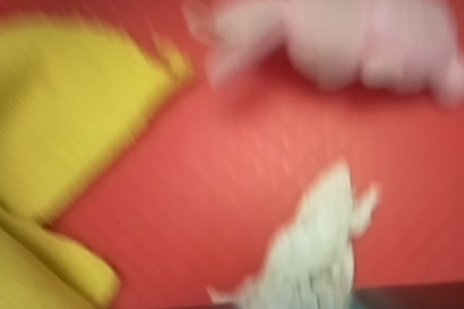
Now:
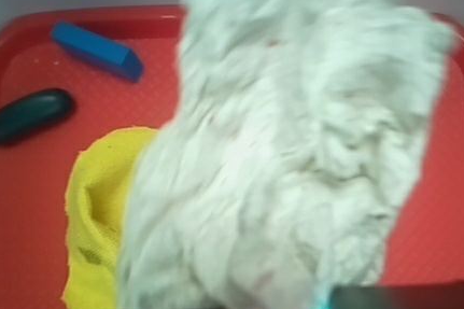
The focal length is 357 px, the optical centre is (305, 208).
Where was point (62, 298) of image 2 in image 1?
out of view
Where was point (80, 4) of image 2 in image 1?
out of view
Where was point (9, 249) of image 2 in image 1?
out of view
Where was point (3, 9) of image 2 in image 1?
out of view
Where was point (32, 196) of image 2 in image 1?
out of view
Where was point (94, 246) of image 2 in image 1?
out of view
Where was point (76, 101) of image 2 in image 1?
out of view
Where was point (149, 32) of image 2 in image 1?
out of view
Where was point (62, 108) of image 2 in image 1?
out of view
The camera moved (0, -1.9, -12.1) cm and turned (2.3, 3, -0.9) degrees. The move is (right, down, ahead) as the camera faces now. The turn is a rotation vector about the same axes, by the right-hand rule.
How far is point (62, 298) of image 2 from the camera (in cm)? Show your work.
In image 1: out of view, so can't triangulate
Estimated depth ≈ 25.8 cm
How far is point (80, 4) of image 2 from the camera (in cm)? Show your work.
In image 1: out of view, so can't triangulate
Estimated depth ≈ 26.5 cm
